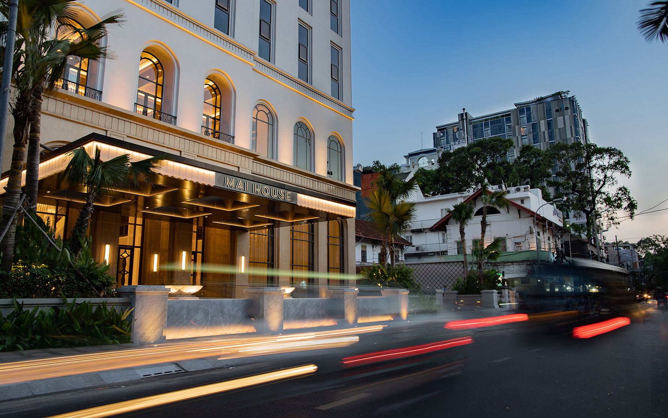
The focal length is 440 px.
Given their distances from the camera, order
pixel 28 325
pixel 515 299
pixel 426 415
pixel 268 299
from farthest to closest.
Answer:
pixel 515 299 > pixel 268 299 > pixel 28 325 > pixel 426 415

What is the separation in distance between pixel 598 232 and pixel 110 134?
6108 cm

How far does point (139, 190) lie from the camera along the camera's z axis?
15.4 meters

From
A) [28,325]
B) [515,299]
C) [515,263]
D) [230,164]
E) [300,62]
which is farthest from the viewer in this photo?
[515,263]

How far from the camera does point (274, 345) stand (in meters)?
11.5

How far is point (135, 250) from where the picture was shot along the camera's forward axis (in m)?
19.5

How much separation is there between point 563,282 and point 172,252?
870 inches

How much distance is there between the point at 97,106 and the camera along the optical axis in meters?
15.7

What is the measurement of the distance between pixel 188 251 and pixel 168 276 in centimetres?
150

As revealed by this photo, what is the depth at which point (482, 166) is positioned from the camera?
204 feet

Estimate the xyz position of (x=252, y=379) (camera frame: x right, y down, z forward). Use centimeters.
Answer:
(-147, 307, 793)

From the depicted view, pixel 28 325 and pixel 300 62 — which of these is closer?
pixel 28 325

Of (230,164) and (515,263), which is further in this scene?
(515,263)

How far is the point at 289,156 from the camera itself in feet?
78.3

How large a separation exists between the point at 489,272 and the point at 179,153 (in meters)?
25.0

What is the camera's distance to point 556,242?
52031 millimetres

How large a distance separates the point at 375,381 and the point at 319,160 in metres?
19.3

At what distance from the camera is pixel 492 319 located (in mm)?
21297

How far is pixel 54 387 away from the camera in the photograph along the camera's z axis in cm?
709

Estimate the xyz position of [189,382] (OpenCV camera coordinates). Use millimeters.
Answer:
(-2551, 3064, 7746)

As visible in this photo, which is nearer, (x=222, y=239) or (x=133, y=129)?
(x=133, y=129)

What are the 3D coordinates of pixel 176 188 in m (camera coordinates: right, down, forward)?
(-5.37, -0.69, 15.01)

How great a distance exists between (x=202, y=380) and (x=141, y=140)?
11.7 metres
